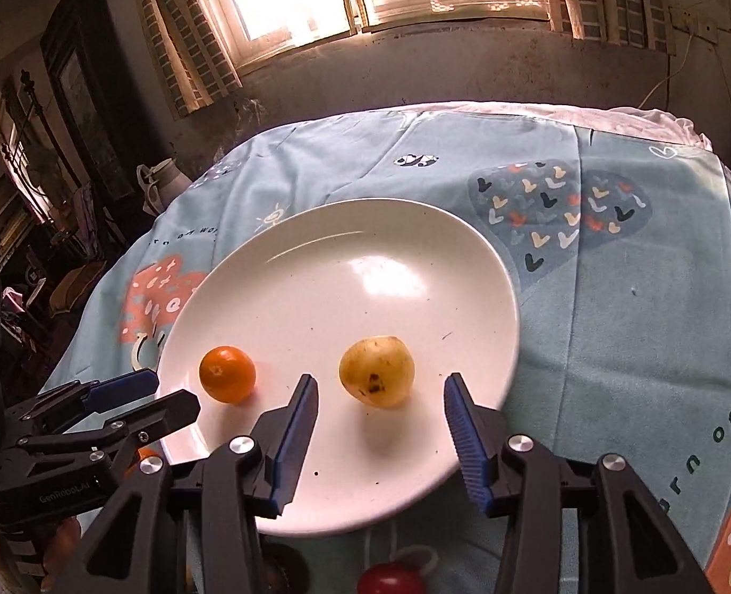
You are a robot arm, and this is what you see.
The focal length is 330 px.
Q1. Give me the depth of the spot at (480, 79). Report lengths in meters. No need to be exact.
A1. Maybe 0.76 meters.

Q2. Which is nearest the camera out of the spot at (442, 61) and the spot at (475, 164)?
A2. The spot at (475, 164) is nearer.

Q3. What's the z-distance of the spot at (448, 59) from the camera? Report lengths in meters. No need to be exact.
A3. 0.74 meters from the camera.

Q4. Depth reading at the spot at (255, 109)? Report lengths in meters. No need to be exact.
A4. Somewhere near 0.95 meters.

Q5. Out of the spot at (606, 121) and the spot at (289, 85), which one is the farther away?
A5. the spot at (289, 85)

Q6. The spot at (480, 79) and the spot at (606, 121): distance? Report lengths in meters. No need to be exact.
A6. Looks like 0.57 meters.

